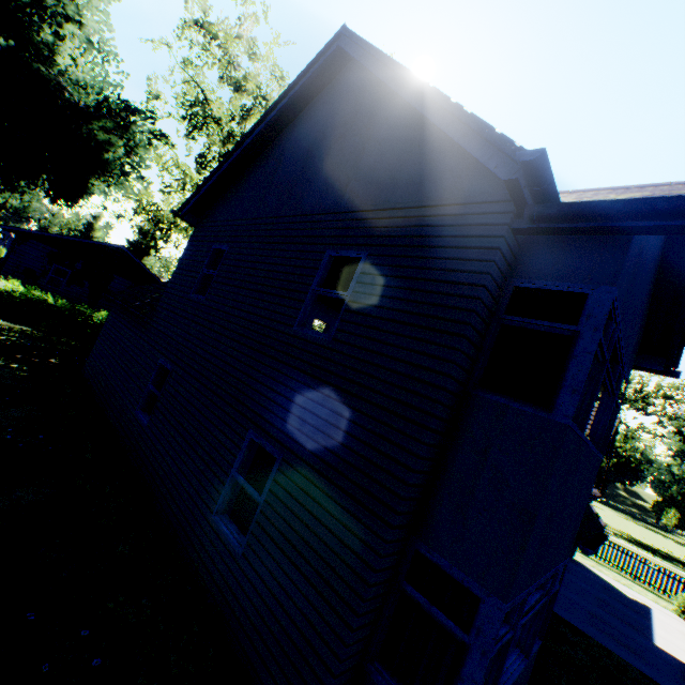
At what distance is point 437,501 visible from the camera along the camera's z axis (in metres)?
4.16

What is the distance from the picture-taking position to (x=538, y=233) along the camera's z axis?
4.12 meters

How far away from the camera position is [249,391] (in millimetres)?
6383

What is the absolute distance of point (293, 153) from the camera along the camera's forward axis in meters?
8.54

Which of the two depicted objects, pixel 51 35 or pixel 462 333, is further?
pixel 51 35

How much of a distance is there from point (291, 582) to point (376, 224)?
538 centimetres

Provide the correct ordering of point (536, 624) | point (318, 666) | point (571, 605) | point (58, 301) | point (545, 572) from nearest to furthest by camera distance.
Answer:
point (318, 666) → point (545, 572) → point (536, 624) → point (571, 605) → point (58, 301)

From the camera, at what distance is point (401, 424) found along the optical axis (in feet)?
13.8

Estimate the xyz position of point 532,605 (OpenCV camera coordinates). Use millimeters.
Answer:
(2797, 3869, 5043)

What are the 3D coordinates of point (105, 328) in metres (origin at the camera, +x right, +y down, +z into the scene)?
(-9.77, -0.60, 14.12)

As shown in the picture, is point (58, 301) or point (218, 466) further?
point (58, 301)

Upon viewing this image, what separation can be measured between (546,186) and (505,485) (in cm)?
328

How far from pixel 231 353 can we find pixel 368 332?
3524 mm

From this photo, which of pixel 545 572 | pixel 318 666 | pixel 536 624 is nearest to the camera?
pixel 318 666

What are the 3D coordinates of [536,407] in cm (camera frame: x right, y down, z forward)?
(219, 73, 386)

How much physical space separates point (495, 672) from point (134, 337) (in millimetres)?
12179

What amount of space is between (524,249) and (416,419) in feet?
8.70

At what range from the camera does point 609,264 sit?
3.84m

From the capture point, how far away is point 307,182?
25.0 feet

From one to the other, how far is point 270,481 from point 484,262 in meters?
4.35

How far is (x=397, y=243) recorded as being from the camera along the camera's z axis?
17.3 ft

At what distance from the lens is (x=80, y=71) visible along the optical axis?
2294 cm
